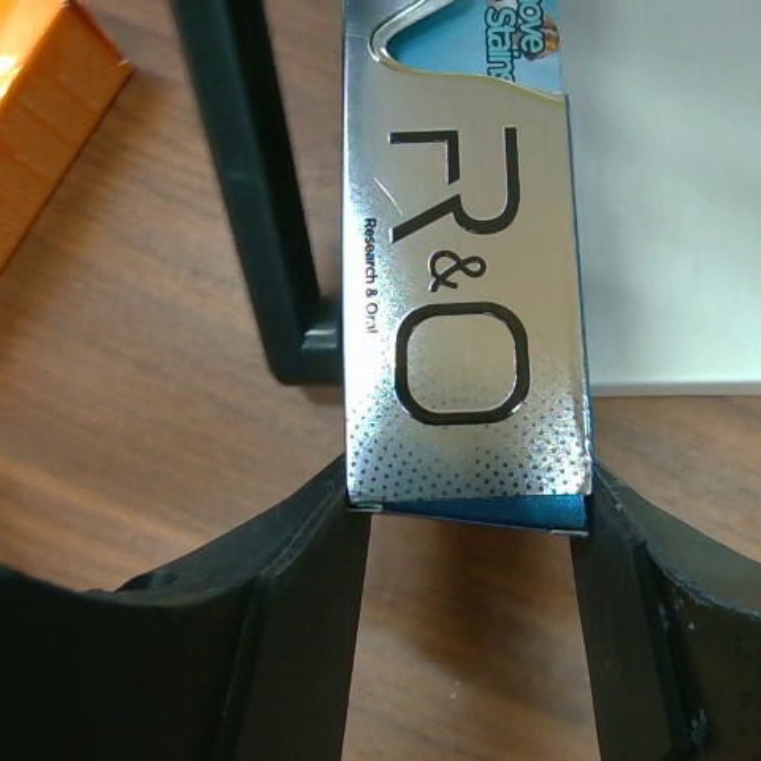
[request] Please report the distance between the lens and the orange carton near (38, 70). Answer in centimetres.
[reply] Looks like 17.5 cm.
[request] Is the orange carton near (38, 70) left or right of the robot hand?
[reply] Left!
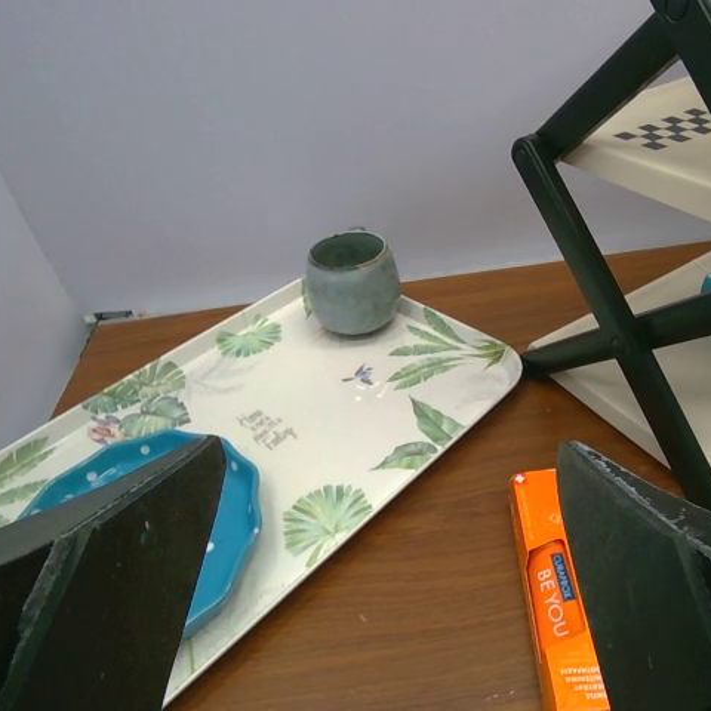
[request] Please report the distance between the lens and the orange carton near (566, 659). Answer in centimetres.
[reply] Looks like 32.1 cm.
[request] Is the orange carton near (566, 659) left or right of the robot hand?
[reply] Right!
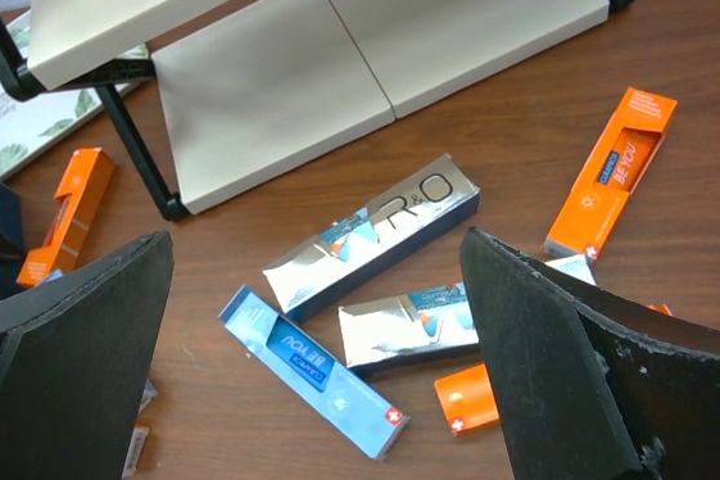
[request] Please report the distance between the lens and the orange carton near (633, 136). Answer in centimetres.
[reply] Looks like 40.6 cm.
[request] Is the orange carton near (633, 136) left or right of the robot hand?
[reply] Right!
